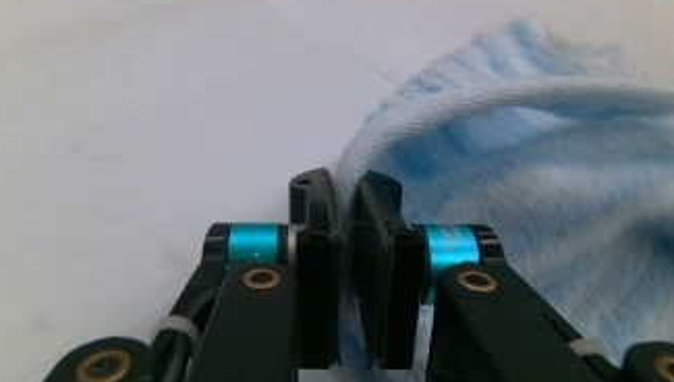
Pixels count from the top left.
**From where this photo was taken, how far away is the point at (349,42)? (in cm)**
25.7 cm.

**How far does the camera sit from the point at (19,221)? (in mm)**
143 mm.

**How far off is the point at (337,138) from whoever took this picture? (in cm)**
20.3 cm.

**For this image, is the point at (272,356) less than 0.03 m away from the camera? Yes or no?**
No.

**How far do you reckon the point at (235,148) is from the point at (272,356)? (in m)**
0.140 m.

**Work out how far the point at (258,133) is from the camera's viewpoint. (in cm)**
19.4 cm.

